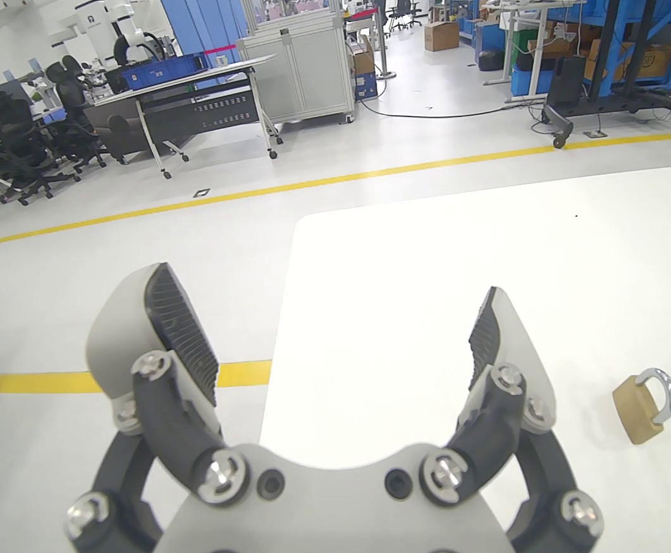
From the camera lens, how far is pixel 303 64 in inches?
106.82

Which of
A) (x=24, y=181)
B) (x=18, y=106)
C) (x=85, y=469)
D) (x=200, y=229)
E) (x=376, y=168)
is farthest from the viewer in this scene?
(x=24, y=181)

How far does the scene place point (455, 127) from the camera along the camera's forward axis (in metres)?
2.42

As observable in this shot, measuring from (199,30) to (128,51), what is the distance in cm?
171.6

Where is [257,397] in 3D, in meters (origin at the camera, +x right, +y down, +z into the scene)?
(-0.268, 0.416, 1.041)

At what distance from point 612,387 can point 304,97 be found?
3.28m

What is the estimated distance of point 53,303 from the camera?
1656 millimetres

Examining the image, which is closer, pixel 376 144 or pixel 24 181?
pixel 376 144

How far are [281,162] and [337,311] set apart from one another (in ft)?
7.89

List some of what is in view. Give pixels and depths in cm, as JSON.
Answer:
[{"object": "padlock", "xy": [644, 407], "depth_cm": 20.6}]

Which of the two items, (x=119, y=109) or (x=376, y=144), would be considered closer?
(x=376, y=144)

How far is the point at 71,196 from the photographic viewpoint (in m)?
2.90

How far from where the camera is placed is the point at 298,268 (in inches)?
16.85

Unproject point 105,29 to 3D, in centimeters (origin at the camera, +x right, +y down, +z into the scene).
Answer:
(-217.1, -232.4, 265.4)

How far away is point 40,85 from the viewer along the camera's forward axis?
3150 millimetres

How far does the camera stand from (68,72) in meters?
2.93

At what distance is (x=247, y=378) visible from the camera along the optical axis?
1.11 meters

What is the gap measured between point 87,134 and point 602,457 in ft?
15.40
